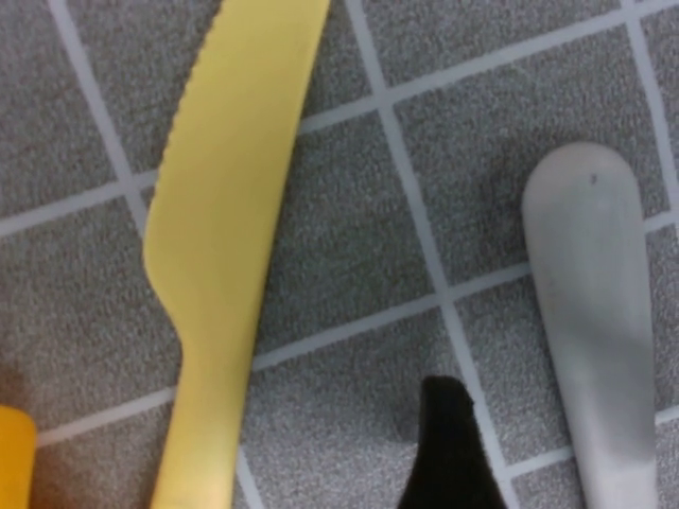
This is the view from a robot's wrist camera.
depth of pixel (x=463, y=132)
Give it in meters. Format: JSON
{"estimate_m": 0.124}
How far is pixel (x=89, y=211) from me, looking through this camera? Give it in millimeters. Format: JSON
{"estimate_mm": 121}
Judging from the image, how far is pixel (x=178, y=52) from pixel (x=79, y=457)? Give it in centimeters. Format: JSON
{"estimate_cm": 8.0}
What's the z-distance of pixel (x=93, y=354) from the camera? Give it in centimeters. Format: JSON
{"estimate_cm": 12.4}
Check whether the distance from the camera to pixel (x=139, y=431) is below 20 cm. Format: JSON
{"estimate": true}
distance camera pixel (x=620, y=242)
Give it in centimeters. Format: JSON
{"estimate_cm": 12.2}
